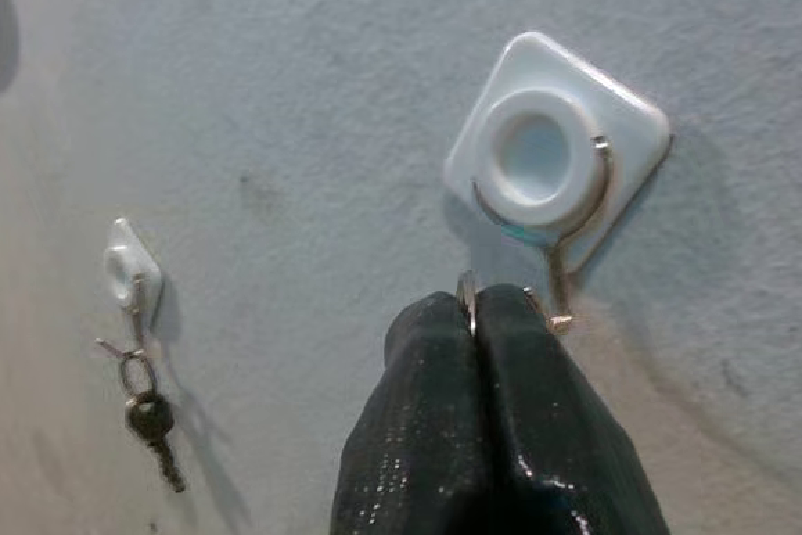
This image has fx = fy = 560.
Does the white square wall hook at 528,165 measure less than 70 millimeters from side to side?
Yes

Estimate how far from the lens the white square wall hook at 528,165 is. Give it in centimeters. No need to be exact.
12 centimeters

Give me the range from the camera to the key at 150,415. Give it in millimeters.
269 millimeters

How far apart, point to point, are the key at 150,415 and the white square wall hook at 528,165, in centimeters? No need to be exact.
23 centimeters

